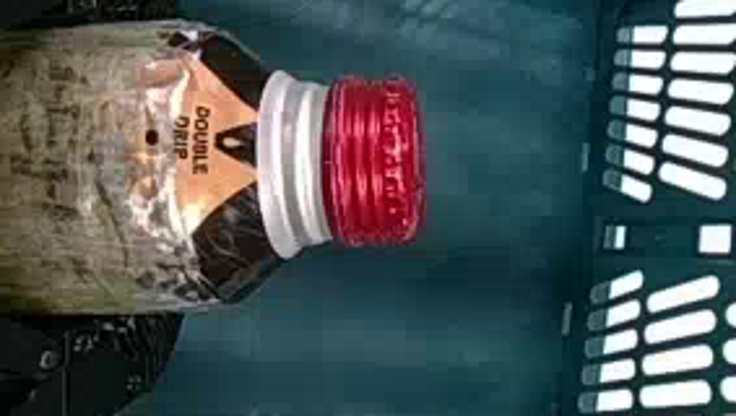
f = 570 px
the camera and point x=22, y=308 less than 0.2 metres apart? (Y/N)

Y.

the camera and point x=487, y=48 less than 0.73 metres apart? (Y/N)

Y.

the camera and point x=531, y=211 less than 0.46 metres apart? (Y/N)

Y.

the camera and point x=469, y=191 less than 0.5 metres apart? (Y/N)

Y.

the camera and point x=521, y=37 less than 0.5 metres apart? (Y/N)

Y.

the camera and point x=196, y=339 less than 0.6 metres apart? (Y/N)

Y.

